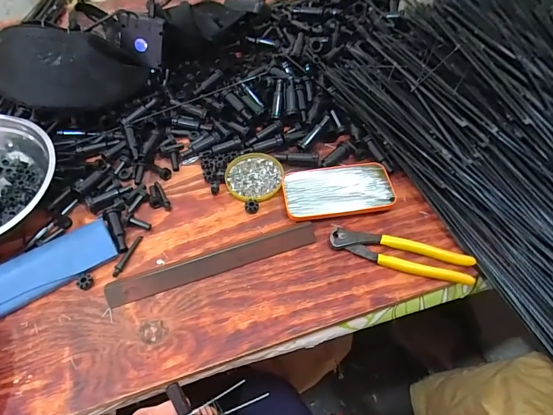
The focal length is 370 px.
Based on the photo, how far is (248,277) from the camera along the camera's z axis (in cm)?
45.9

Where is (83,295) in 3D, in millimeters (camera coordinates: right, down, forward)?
(-240, 110, 446)

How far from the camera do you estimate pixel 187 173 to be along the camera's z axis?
0.559 m

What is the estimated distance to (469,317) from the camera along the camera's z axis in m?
1.104

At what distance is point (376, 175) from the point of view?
539 millimetres

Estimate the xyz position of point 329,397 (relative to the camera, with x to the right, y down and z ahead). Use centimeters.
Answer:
(14.6, 53.8, 107.2)

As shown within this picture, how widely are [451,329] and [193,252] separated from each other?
3.059 feet

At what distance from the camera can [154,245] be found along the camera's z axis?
48.8 centimetres

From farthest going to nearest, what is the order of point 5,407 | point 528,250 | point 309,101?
point 309,101 > point 528,250 > point 5,407

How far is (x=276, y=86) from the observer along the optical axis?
61.0 cm

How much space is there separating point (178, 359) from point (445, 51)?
569 millimetres

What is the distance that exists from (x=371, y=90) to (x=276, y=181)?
217 mm

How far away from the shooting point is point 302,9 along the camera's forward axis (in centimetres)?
79.6

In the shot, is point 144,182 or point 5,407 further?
point 144,182

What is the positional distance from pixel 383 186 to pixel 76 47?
497 millimetres

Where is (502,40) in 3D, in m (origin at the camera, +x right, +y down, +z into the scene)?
(0.321, -0.239, 0.564)

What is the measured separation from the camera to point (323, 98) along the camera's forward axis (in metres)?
0.610

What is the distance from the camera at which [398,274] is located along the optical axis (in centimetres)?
46.4

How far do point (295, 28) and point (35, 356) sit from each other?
0.691m

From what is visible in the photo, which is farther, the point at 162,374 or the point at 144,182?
the point at 144,182

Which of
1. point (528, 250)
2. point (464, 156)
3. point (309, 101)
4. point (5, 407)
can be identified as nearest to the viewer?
point (5, 407)

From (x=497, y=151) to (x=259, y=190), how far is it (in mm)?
326
